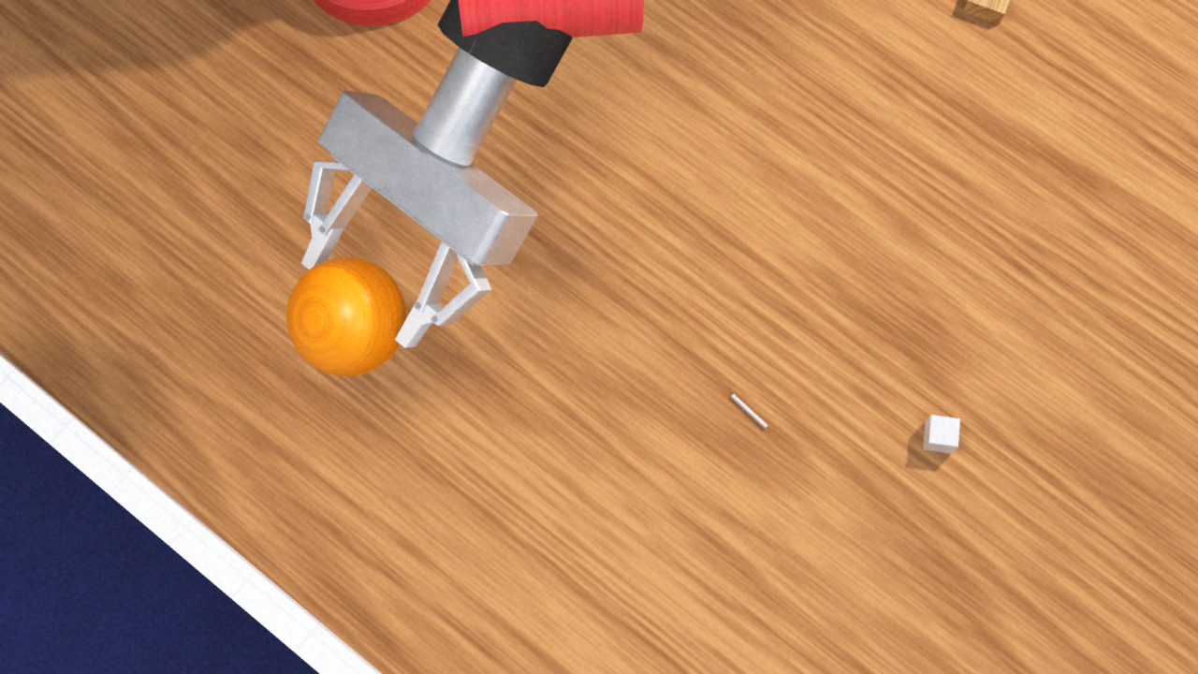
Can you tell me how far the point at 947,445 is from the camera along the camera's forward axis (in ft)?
3.90

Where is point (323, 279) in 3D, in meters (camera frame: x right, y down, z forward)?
(-0.178, -0.037, 0.984)

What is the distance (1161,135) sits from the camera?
129.9 centimetres

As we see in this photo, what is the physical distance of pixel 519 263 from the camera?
1.26 metres

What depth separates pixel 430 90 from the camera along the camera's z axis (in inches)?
51.46

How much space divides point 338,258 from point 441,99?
0.13 m

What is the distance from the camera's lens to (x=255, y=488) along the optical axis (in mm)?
1198

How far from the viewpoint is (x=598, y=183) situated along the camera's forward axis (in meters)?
1.28

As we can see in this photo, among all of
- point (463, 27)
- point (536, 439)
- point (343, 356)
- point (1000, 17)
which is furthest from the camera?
point (1000, 17)

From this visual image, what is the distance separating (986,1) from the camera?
1317 mm

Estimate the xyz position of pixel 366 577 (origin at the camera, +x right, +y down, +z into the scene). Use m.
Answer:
(-0.180, 0.186, 1.177)

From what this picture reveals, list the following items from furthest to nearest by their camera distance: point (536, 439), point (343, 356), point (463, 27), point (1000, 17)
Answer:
point (1000, 17) > point (536, 439) > point (343, 356) > point (463, 27)

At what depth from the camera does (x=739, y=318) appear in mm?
1245

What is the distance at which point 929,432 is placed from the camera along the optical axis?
3.915 feet

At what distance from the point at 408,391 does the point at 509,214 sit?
324 mm

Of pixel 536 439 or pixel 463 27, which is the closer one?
pixel 463 27

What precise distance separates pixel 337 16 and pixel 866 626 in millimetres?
677

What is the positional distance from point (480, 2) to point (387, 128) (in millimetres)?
116

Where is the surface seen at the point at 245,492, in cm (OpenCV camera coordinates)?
(-27.8, 12.3, 119.7)

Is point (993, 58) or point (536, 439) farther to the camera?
point (993, 58)

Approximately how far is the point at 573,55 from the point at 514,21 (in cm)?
41.1

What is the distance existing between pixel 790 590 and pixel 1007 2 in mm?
545

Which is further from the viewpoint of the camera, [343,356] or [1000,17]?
[1000,17]
